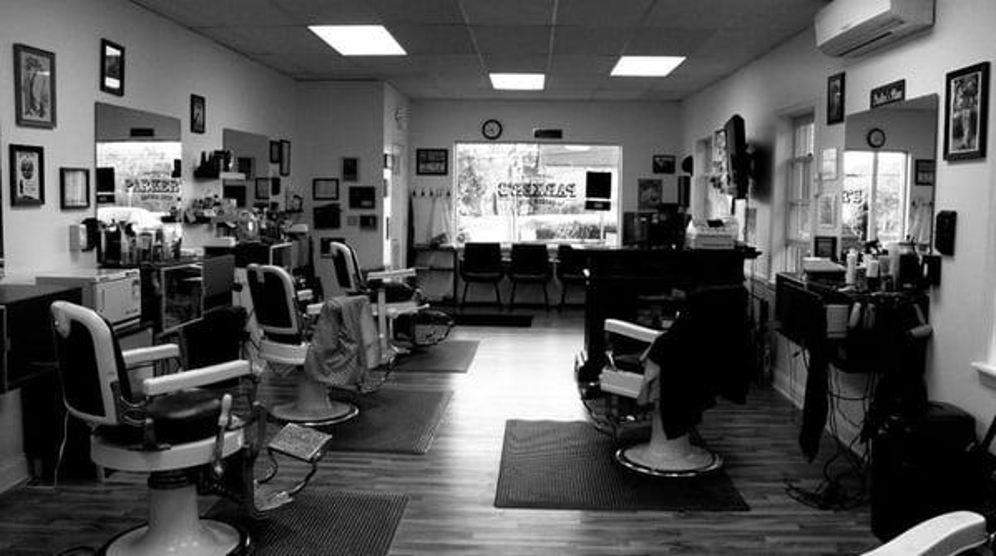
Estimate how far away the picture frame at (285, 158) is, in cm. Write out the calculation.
Edge pixels: (285, 139), (285, 176)
Real span ~ 37.5 cm
Apparent span = 176 - 139 = 37 px
Focal length ~ 870 px
Depth = focal length * real span / apparent span = 870 * 37.5 / 37 = 881.8 cm
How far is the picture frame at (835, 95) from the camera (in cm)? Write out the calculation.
Edge pixels: (835, 73), (834, 124)
Real span ~ 32.6 cm
Apparent span = sqrt((835 - 834)**2 + (124 - 73)**2) = 51 px
Depth = focal length * real span / apparent span = 870 * 32.6 / 51 = 556.1 cm
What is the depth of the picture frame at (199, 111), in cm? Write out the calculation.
Edge pixels: (198, 94), (198, 134)
Real span ~ 29.9 cm
Apparent span = 134 - 94 = 40 px
Depth = focal length * real span / apparent span = 870 * 29.9 / 40 = 650.3 cm
